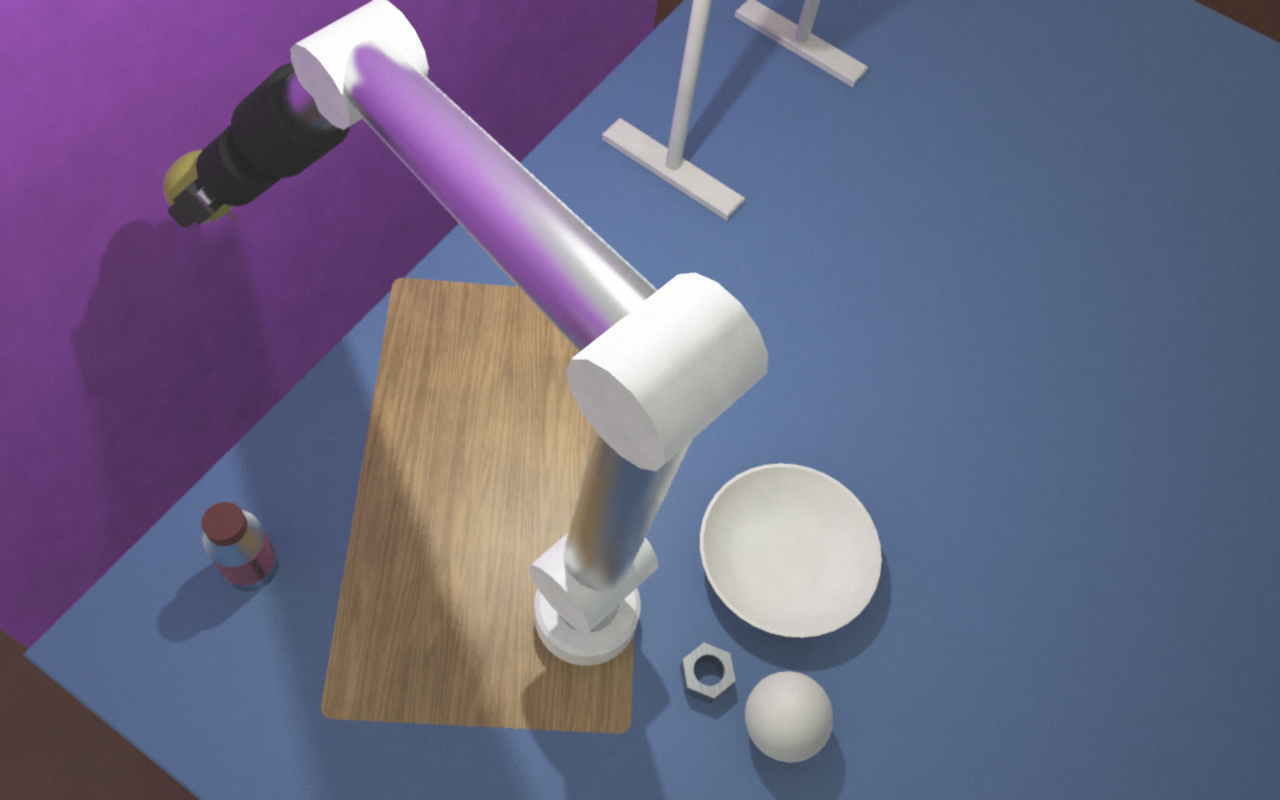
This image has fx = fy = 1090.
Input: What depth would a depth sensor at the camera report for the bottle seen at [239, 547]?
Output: It's 0.811 metres away.
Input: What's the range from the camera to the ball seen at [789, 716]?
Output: The camera is 0.801 metres from the ball seen at [789, 716].
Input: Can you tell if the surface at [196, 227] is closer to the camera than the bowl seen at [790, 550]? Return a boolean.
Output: False
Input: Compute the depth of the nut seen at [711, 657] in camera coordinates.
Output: I'd estimate 0.869 metres.
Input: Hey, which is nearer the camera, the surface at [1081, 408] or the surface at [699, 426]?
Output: The surface at [699, 426] is in front.
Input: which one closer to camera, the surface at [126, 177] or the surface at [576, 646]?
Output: Pretty sure it's the surface at [576, 646].
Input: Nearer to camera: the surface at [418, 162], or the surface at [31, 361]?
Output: the surface at [418, 162]
